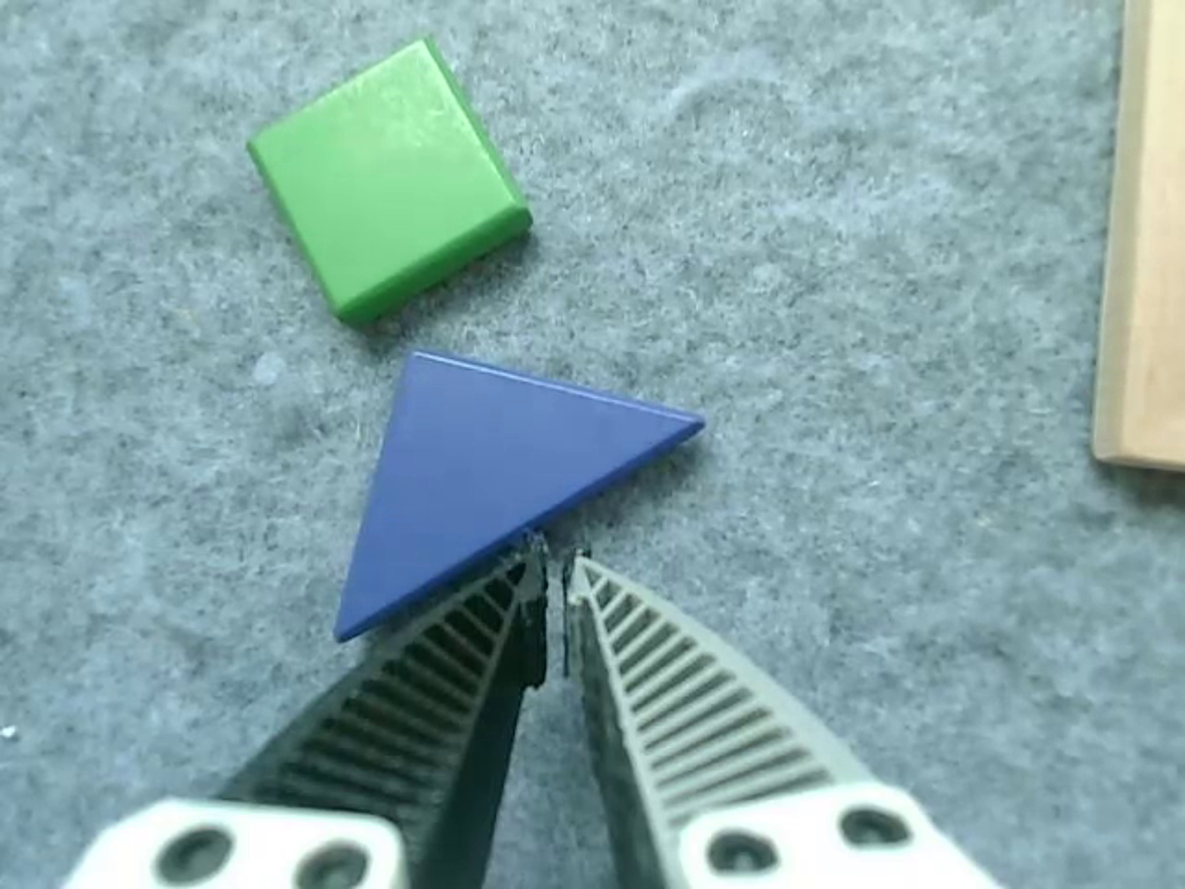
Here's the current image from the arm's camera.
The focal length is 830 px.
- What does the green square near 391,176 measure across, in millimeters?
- approx. 35 mm
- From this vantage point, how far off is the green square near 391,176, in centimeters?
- approx. 13.4 cm
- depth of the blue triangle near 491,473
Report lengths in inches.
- approx. 5.0 in
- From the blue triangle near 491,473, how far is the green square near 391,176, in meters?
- approx. 0.051 m
